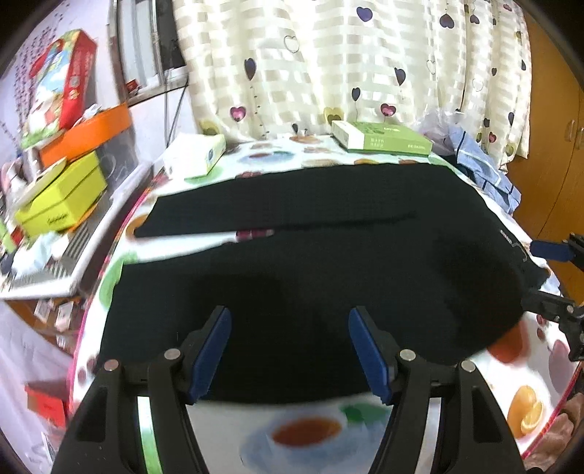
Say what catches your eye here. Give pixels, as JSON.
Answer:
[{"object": "fruit-print tablecloth", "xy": [525, 401]}]

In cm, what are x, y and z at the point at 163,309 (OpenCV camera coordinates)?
(-12.7, 5.9, 19.9)

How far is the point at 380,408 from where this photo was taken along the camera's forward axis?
0.132 metres

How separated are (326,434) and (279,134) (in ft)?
2.044

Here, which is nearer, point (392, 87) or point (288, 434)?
point (288, 434)

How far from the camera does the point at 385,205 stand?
0.284m

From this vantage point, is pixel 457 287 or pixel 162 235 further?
pixel 162 235

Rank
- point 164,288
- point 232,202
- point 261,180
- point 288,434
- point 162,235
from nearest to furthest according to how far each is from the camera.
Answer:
1. point 288,434
2. point 164,288
3. point 162,235
4. point 232,202
5. point 261,180

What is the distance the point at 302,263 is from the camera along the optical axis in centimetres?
23.4

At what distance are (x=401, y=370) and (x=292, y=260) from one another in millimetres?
177

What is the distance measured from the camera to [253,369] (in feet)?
0.528

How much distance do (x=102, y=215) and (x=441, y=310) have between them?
59.0cm

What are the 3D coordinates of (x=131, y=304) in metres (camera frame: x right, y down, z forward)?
(-0.175, 0.059, 0.202)

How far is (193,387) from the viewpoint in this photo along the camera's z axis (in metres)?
0.061

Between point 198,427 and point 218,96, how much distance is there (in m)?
0.645

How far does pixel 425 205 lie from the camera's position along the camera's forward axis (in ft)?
0.944

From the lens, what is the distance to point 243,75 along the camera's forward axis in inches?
17.14

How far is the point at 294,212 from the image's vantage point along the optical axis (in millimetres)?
285
